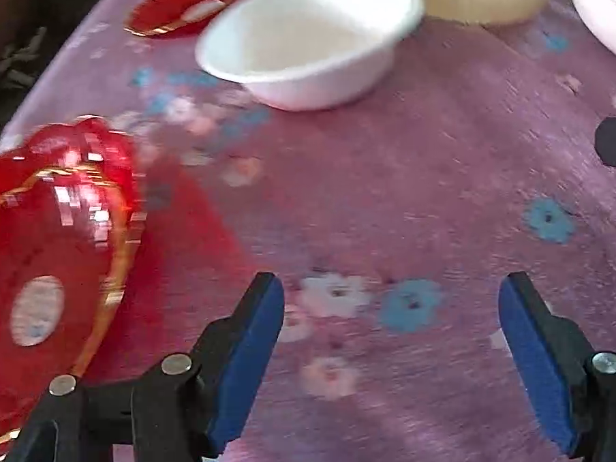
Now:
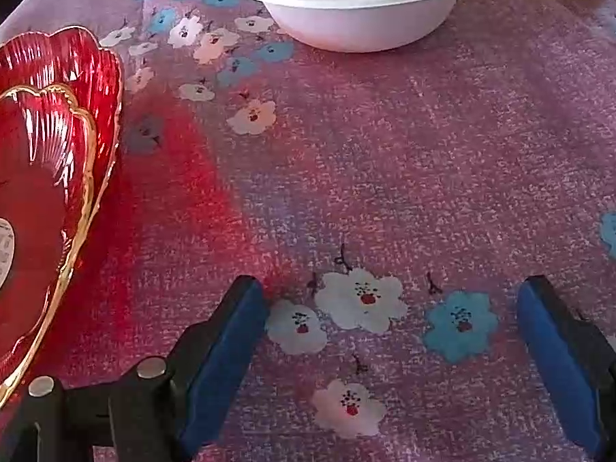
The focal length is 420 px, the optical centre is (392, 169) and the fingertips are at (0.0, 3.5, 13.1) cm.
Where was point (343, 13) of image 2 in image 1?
[302, 80]
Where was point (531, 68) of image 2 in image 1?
[462, 95]
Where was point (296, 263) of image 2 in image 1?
[284, 274]
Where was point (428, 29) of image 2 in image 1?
[374, 79]
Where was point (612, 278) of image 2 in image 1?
[540, 254]
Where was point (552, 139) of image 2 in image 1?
[481, 151]
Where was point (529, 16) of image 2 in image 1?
[460, 49]
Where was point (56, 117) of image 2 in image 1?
[83, 190]
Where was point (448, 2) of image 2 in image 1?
[388, 54]
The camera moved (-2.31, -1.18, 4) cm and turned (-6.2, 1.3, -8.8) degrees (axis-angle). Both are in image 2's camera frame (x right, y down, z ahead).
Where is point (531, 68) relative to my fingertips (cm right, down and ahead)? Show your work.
Same point in image 1: (462, 95)
Lens distortion: too large to triangulate
Estimated depth ≈ 18.6 cm
Right of the camera ≈ 6.6 cm
Down from the camera ≈ -4.7 cm
Offset = (right, down, depth) - fingertips = (6.6, -4.7, 18.6) - (0.0, 3.5, 13.1) = (6.6, -8.2, 5.5) cm
Between the fingers? no
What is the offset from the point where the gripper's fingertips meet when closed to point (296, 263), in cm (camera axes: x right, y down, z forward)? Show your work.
Same point in image 1: (284, 274)
Lens distortion: small
Without the rotation = (284, 274) rotated by (6.2, -1.3, 8.8) degrees = (265, 209)
Shift in y = 209 - 263 = -54 px
Pixels from centre = 209 - 169 = 40 px
Depth = (focal length × move down - pixels from centre × move ahead) / shift = (420 × (-1.18) - 40 × 4) / (-54) = (-495.6 - 160) / (-54) = -655.6 / (-54) = 12.1 cm
Right of the camera ≈ -2.9 cm
Down from the camera ≈ 2.8 cm
Offset = (right, down, depth) - fingertips = (-2.9, 2.8, 12.1) - (0.0, 3.5, 13.1) = (-2.9, -0.7, -1.0) cm
Between the fingers? maybe
